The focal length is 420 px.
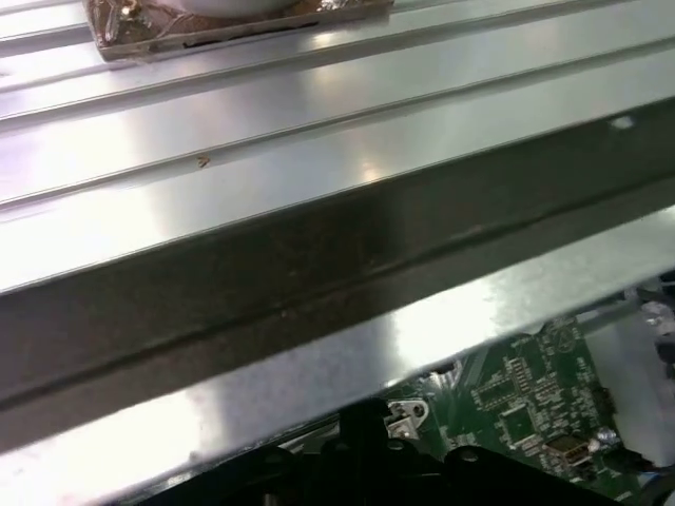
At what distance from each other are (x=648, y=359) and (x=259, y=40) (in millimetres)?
279

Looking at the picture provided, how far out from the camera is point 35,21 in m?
0.20

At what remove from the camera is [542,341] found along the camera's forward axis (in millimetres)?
207

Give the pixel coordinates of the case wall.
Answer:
(316,265)

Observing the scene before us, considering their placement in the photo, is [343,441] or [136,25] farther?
[136,25]

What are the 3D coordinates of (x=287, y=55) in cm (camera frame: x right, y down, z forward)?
(-2.6, -11.0, 22.6)

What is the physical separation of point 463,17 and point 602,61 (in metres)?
0.09

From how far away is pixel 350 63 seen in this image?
23.1cm

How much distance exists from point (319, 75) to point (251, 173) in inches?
2.68

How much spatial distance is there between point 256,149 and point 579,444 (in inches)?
8.22

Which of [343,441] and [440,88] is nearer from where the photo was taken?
[343,441]

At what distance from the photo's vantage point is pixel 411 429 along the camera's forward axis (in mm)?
185

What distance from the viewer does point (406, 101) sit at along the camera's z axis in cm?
23.2

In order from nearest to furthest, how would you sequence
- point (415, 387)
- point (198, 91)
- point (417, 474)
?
point (417, 474)
point (415, 387)
point (198, 91)

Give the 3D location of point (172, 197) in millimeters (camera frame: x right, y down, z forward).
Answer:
(-79, -29, 202)

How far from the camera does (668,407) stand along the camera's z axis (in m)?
0.23

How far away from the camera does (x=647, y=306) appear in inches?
9.22

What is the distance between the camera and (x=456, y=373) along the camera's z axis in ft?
0.64
